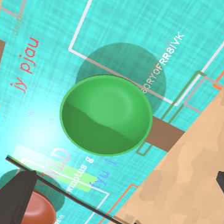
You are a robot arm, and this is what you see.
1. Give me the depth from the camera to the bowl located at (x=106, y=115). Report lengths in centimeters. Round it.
Close to 29 centimeters.
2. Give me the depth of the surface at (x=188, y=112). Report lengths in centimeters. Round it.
Close to 29 centimeters.
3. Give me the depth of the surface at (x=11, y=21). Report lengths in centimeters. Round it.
Close to 25 centimeters.
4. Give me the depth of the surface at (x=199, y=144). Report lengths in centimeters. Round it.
Close to 32 centimeters.
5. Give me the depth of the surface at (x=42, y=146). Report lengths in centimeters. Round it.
Close to 33 centimeters.
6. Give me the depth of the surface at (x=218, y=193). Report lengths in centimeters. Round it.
Close to 36 centimeters.
